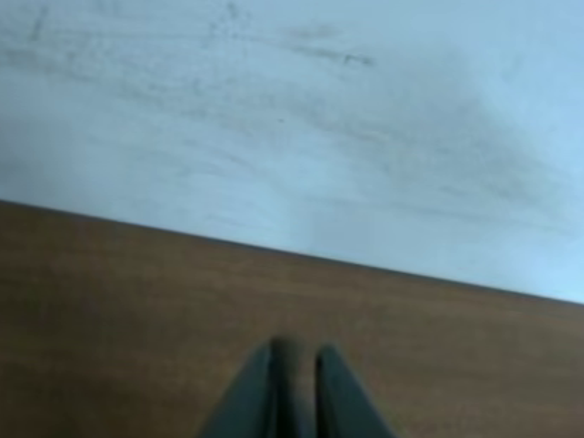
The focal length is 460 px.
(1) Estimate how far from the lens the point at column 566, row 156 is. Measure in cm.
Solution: It's 25.5 cm away.
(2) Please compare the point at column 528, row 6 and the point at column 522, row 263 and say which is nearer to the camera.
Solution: The point at column 528, row 6 sits closer.
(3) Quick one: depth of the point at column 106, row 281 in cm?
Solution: Looks like 27.7 cm.
